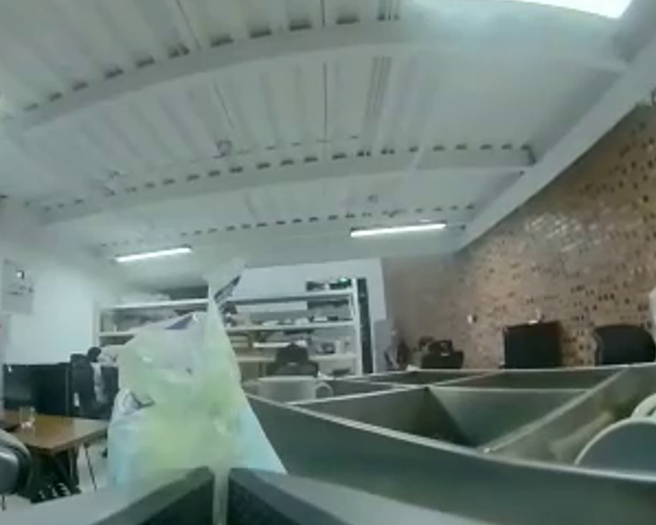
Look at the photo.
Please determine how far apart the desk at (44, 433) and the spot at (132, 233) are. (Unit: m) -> 3.03 m
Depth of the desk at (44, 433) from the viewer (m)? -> 1.06 m
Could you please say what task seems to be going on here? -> The exact task isn't clear, but it may involve handling the pale, crinkled plastic bag near the gripper or sorting items into the divided tray.
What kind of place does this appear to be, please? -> It appears to be an indoor office or workshop with shelves at the back and a brick-like wall on the right.
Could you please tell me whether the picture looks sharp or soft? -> The picture looks rather soft and slightly blurry, with little fine detail.
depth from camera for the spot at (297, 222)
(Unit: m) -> 4.09 m
